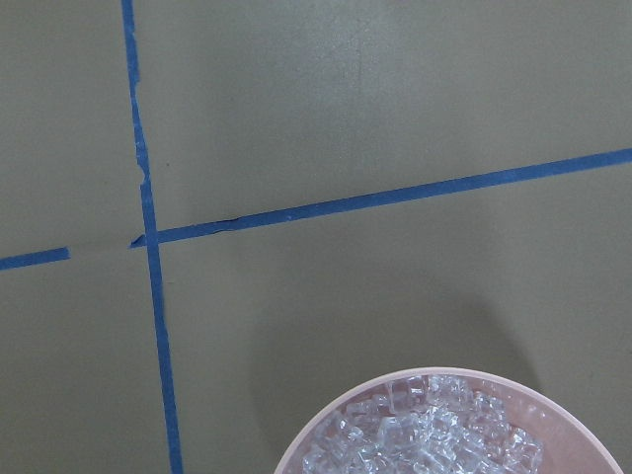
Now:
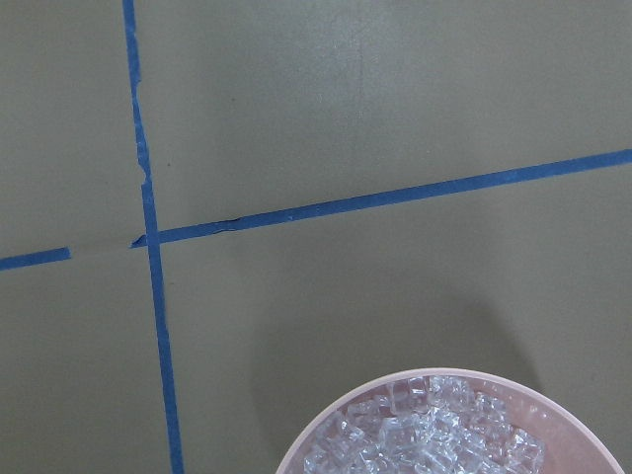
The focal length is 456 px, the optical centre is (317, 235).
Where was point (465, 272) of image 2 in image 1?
[464, 271]
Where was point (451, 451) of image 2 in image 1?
[450, 450]
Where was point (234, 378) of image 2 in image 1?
[233, 378]
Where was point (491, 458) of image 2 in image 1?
[489, 457]
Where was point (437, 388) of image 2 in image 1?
[436, 387]
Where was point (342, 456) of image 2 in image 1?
[340, 456]
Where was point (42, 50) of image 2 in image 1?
[42, 51]
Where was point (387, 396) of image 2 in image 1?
[386, 395]
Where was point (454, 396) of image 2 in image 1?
[453, 395]
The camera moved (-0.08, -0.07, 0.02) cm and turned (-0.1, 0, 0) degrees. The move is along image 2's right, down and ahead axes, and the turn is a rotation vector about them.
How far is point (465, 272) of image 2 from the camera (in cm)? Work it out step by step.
Match in image 1: (464, 271)
Lens distortion: small
Without the rotation = (464, 271) rotated by (0.1, 0, 0) degrees = (464, 270)
Disparity in y = 270 - 272 = -2 px, too small to triangulate
Depth ≈ 34.1 cm
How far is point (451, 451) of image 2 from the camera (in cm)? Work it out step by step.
Match in image 1: (450, 450)
Lens distortion: small
Without the rotation = (450, 450) rotated by (0.1, 0, 0) degrees = (450, 449)
Disparity in y = 449 - 451 = -2 px, too small to triangulate
Depth ≈ 28.4 cm
